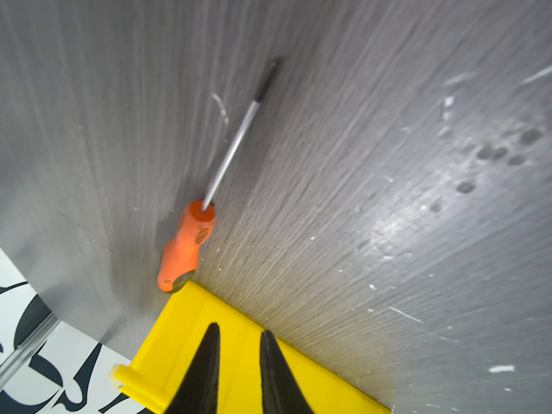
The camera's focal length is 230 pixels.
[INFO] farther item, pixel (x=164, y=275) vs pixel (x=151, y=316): Pixel (x=151, y=316).
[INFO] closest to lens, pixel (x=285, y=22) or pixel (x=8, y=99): Pixel (x=285, y=22).
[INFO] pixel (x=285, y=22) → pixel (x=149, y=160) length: 8.9 centimeters.
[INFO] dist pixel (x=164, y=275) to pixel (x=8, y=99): 13.5 centimeters.
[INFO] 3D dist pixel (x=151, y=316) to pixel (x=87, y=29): 32.3 centimeters.
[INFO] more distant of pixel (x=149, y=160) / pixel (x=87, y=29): Pixel (x=149, y=160).
